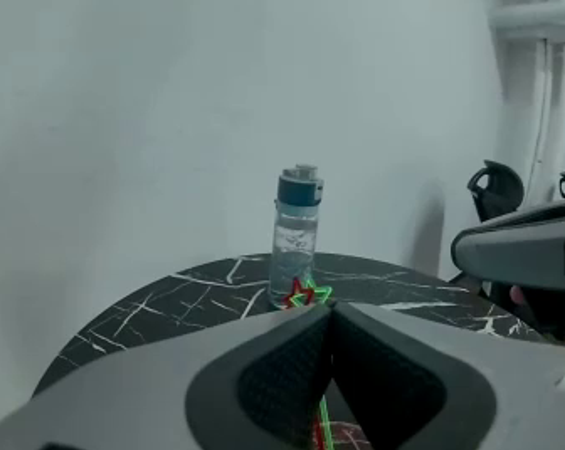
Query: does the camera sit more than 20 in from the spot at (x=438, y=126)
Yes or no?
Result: yes
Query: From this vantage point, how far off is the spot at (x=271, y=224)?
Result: 30.4 in
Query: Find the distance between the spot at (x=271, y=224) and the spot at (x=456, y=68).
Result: 48.4 in
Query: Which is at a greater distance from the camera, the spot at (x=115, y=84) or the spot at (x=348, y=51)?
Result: the spot at (x=348, y=51)
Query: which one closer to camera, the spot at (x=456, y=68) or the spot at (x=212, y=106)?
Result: the spot at (x=212, y=106)
